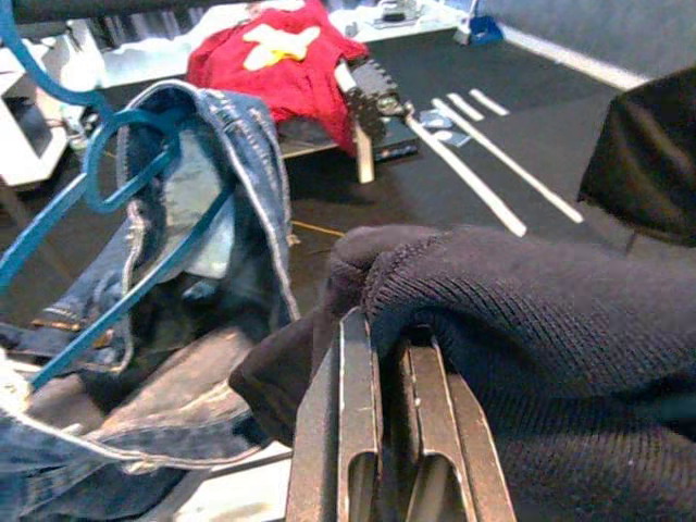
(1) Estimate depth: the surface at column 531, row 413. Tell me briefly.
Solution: About 87 millimetres from the camera.
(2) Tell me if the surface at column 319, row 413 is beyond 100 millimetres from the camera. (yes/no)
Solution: No
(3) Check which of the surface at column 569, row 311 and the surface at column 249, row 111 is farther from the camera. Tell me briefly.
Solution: The surface at column 249, row 111 is further.
